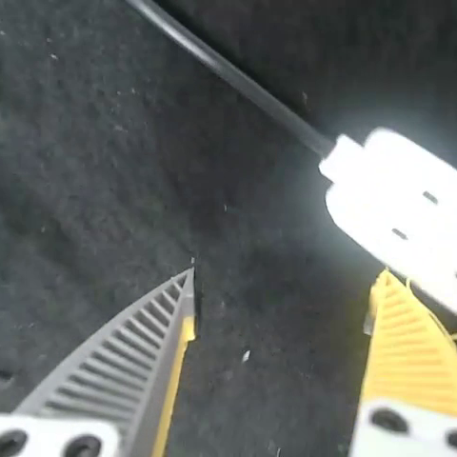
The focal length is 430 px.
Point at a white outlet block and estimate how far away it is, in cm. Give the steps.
Position in the image: (405, 205)
Opposite edges: (385, 263), (454, 169)
Apparent size = √((454 − 385)² + (263 − 169)²) = 117 px
Actual size ≈ 3.5 cm
Distance = focal length × actual size ÷ apparent size = 430 × 3.5 ÷ 117 = 12.9 cm
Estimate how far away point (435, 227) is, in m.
0.14
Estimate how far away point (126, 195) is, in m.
0.14
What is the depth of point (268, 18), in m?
0.12
